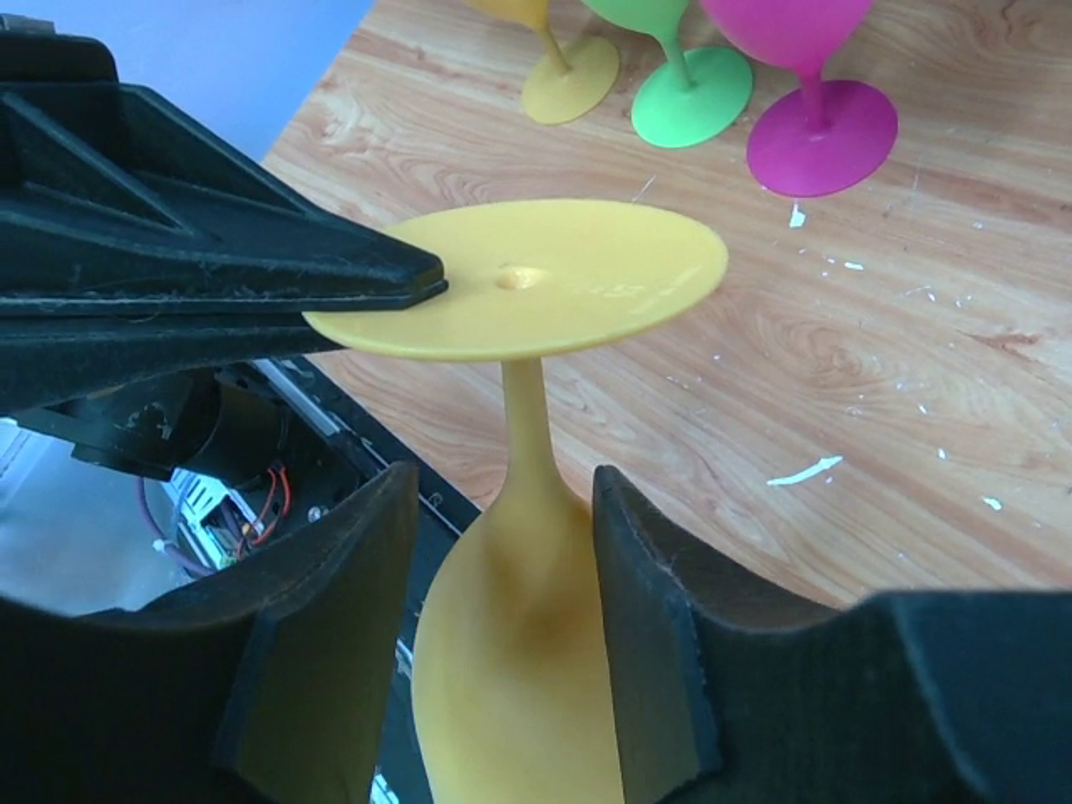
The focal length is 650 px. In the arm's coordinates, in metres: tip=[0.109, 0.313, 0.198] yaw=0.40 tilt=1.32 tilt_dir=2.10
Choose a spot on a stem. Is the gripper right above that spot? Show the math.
Stem: at (545, 34)
Going straight down, the gripper lands at: (502, 483)
Error right in the picture ≈ -0.050 m (as if seen from straight overhead; perspective puts the point's pixel right of the landing spot)
Error up in the picture ≈ 0.337 m
Picture right, in the arm's axes = (cos(yaw), sin(yaw)) = (cos(0.40), sin(0.40)) = (0.921, 0.389)
Picture up, in the arm's axes = (-sin(yaw), cos(yaw)) = (-0.389, 0.921)
Move = error right · picture right + error up · picture up = -0.050 · (0.921, 0.389) + 0.337 · (-0.389, 0.921) = (-0.177, 0.291) m
Goal = tip + move = (0.109, 0.313) + (-0.177, 0.291) = (-0.068, 0.604) m
Distance to move = √((-0.177)² + 0.291²) = 0.341 m
Lined up (within 0.02 m)? 0.341 ≥ 0.02, so no
